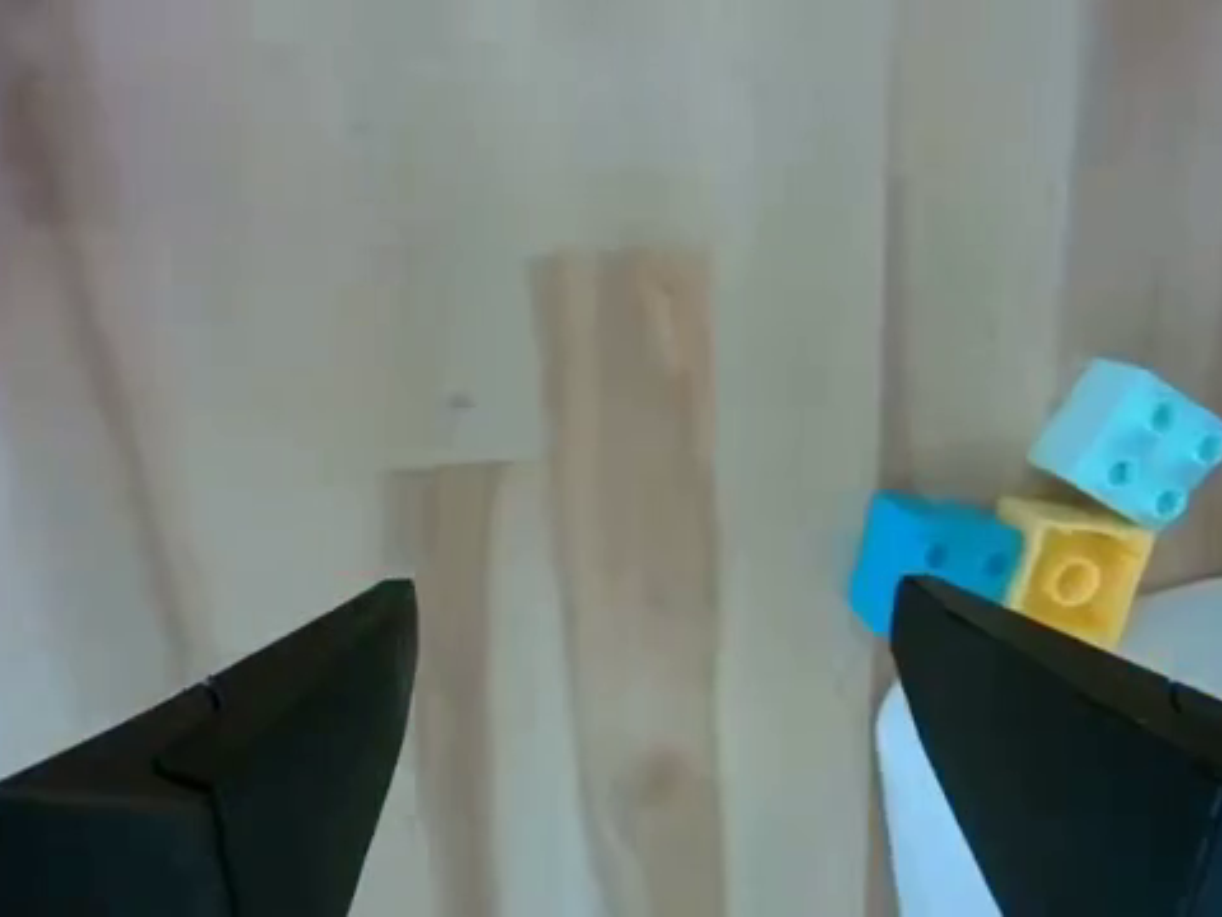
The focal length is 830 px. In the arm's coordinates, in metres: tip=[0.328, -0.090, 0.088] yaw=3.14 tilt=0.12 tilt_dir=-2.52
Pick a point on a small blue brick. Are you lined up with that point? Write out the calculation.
Small blue brick: pixel (930, 536)
Where the gripper would land: (588, 431)
Offset right in the picture ≈ 0.082 m
Offset up in the picture ≈ -0.024 m
Picture right, in the arm's axes = (cos(yaw), sin(yaw)) = (cos(3.14), sin(3.14)) = (-1.000, 0.002)
Picture up, in the arm's axes = (-sin(yaw), cos(yaw)) = (-0.002, -1.000)
Move = offset right × picture right + offset up × picture up = 0.082 × (-1.000, 0.002) + (-0.024) × (-0.002, -1.000) = (-0.082, 0.024) m
New position = tip + move = (0.328, -0.090) + (-0.082, 0.024) = (0.246, -0.066) m
Length of the move = √((-0.082)² + 0.024²) = 0.085 m
Lined up (within 0.02 m)? 0.085 ≥ 0.02, so no
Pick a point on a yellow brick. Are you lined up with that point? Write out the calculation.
Yellow brick: pixel (1083, 559)
Where the gripper would land: (588, 431)
Offset right in the picture ≈ 0.122 m
Offset up in the picture ≈ -0.031 m
Picture right, in the arm's axes = (cos(yaw), sin(yaw)) = (cos(3.14), sin(3.14)) = (-1.000, 0.002)
Picture up, in the arm's axes = (-sin(yaw), cos(yaw)) = (-0.002, -1.000)
Move = offset right × picture right + offset up × picture up = 0.122 × (-1.000, 0.002) + (-0.031) × (-0.002, -1.000) = (-0.122, 0.031) m
New position = tip + move = (0.328, -0.090) + (-0.122, 0.031) = (0.206, -0.059) m
Length of the move = √((-0.122)² + 0.031²) = 0.126 m
Lined up (within 0.02 m)? 0.126 ≥ 0.02, so no
